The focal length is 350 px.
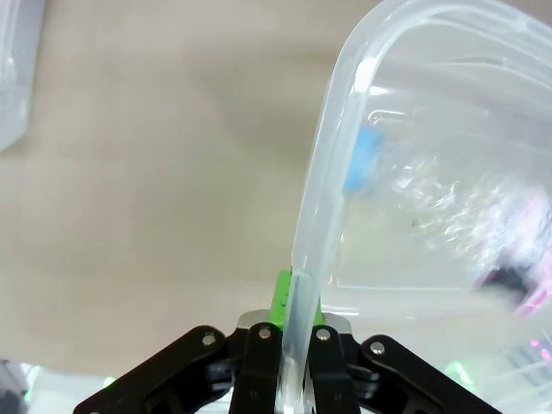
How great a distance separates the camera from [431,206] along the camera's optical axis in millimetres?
320

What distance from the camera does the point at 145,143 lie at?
287mm

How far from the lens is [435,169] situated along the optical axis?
12.25 inches

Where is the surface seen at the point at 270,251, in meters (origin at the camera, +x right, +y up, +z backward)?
(-0.005, -0.043, -0.336)

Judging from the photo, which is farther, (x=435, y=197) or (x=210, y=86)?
(x=435, y=197)

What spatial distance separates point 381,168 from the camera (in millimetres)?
304

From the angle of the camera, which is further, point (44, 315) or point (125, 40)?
point (44, 315)

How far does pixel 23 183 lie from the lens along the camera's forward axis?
10.87 inches

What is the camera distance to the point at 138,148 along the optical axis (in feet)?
0.94

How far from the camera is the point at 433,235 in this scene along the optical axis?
32.9 cm

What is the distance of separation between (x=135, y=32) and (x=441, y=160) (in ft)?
0.98

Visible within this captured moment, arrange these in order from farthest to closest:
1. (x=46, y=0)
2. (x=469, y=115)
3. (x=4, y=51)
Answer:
(x=469, y=115) > (x=46, y=0) > (x=4, y=51)

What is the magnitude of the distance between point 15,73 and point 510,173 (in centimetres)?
49.2

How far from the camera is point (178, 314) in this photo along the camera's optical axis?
34.4 centimetres

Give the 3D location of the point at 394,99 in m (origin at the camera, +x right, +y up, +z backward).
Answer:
(0.106, 0.096, -0.291)

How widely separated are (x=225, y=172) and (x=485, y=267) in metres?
0.30

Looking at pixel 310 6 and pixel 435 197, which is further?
pixel 435 197

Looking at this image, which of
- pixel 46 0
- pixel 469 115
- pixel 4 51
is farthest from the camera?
pixel 469 115

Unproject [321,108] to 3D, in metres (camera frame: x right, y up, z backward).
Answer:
(0.040, 0.087, -0.300)

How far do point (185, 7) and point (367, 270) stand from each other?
0.29 meters

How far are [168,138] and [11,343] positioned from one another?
33.5 cm

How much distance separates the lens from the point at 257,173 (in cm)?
31.0

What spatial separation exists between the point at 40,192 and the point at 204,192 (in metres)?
0.16
